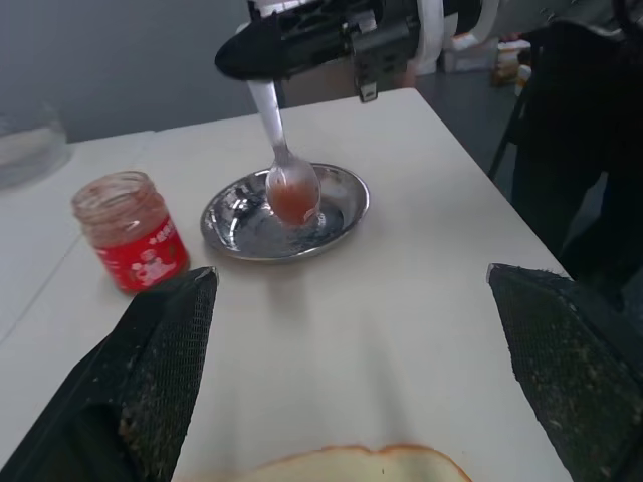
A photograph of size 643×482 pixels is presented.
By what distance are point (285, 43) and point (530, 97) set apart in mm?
835

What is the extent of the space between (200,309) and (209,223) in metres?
0.249

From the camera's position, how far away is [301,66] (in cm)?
20.1

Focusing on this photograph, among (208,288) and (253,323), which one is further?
(253,323)

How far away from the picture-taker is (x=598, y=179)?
0.844m

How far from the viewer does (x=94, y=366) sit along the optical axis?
0.201ft

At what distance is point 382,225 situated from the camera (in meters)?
0.325

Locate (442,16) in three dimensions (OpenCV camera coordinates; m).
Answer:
(0.057, -0.108, 0.185)

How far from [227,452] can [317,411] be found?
0.158 feet

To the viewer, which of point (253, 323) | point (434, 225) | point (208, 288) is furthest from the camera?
point (434, 225)

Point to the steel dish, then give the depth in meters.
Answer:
(342, 215), 0.334 meters

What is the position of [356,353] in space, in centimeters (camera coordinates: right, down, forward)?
(2.0, 6.5, 23.1)

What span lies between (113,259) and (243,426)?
0.149 metres

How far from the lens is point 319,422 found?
199 millimetres

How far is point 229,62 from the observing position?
203 mm

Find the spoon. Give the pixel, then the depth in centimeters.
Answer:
(286, 171), 24.1 centimeters

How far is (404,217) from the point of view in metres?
0.330

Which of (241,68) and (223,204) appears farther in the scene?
(223,204)

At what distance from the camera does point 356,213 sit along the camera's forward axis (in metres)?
0.316
